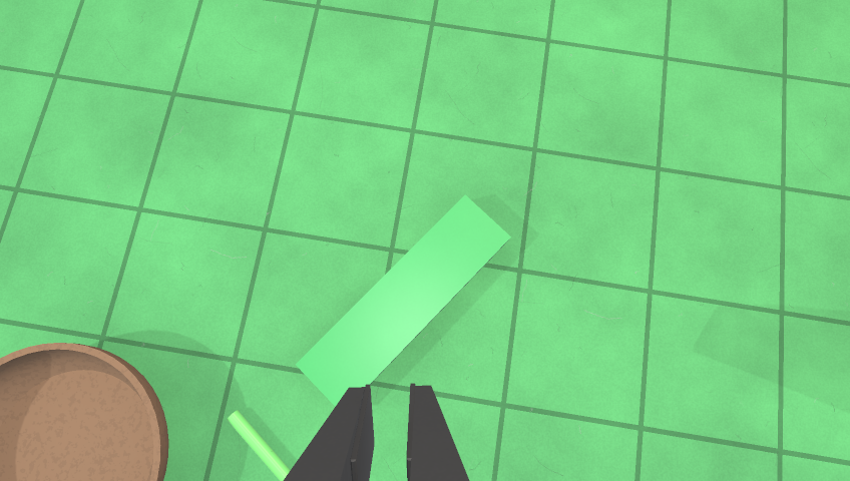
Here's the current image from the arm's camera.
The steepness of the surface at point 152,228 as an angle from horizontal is 0 deg.
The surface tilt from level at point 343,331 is 0 deg.
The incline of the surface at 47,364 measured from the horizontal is 51 deg.
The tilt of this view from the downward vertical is 12 deg.
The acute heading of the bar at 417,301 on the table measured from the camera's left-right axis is 46 deg.
